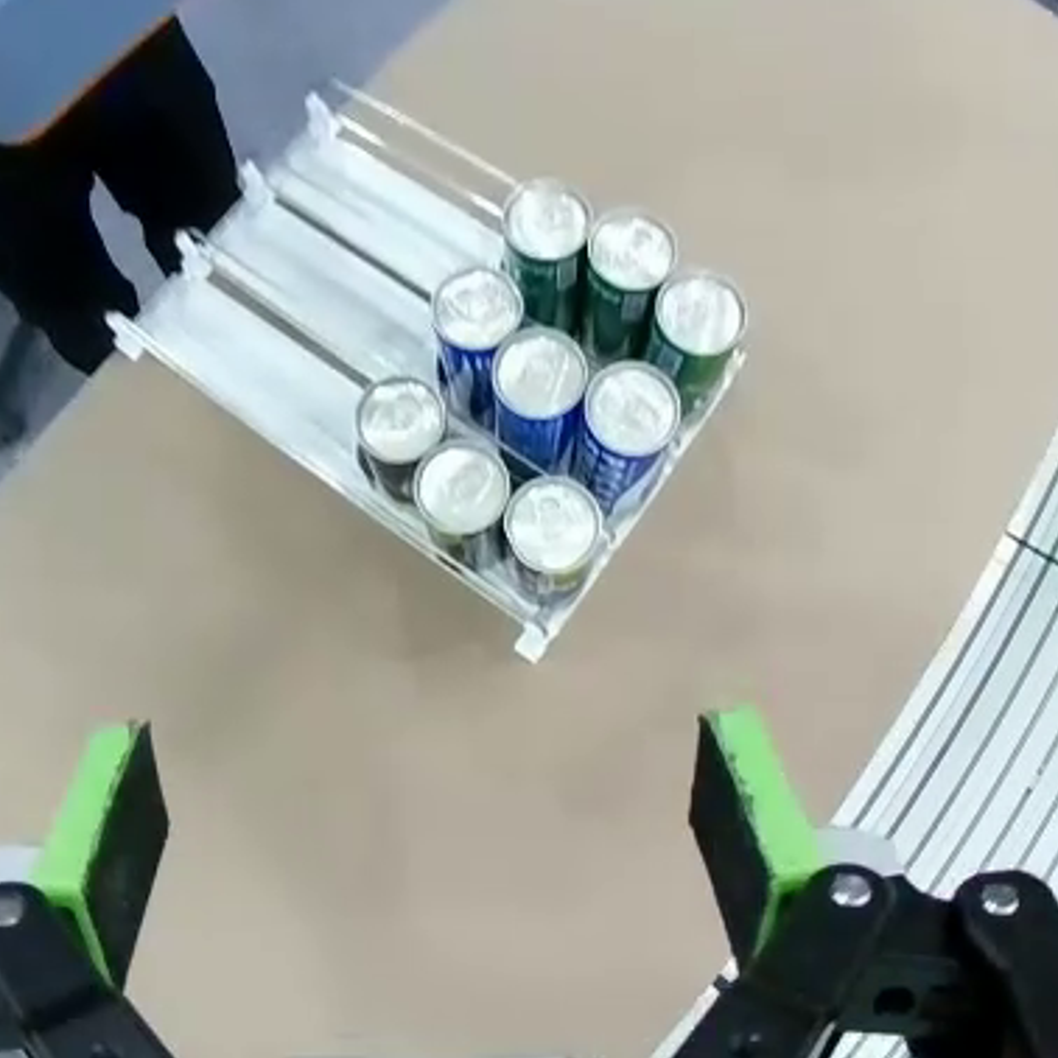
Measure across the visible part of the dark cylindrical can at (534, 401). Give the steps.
Real span ≈ 4.5 cm
Opposite edges: (496, 401), (580, 401)
Span in the image = 580 − 496 = 84 px
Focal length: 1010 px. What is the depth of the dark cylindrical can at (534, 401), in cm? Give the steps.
Distance from the camera = focal length × real span / span in the image = 1010 × 4.5 / 84 = 54.1 cm
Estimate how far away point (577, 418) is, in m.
0.550
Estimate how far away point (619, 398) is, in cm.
52.8
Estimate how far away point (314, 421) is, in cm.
68.8
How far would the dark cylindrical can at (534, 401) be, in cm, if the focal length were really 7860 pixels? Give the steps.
Distance from the camera = focal length × real span / span in the image = 7860 × 4.5 / 84 = 421.1 cm
